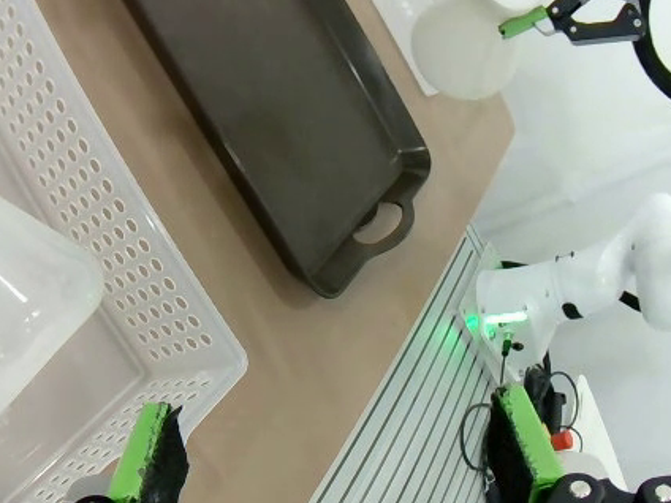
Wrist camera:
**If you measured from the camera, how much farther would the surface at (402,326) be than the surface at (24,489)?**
30.9 cm

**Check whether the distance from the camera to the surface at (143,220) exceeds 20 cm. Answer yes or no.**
Yes

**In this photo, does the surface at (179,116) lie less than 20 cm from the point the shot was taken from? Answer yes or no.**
No

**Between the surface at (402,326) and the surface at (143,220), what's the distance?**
34.2 cm

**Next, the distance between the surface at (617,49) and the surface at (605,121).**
21.7 cm

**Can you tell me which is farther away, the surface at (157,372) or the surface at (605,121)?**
The surface at (605,121)

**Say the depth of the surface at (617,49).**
140.2 cm

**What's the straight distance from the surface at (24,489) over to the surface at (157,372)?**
10.7 cm

